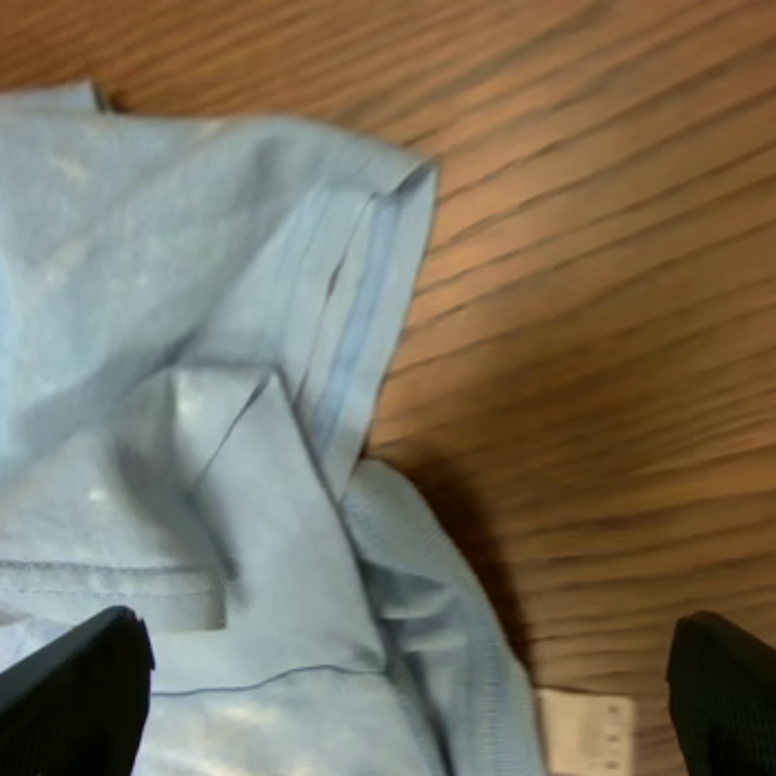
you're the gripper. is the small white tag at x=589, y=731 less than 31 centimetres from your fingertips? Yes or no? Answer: yes
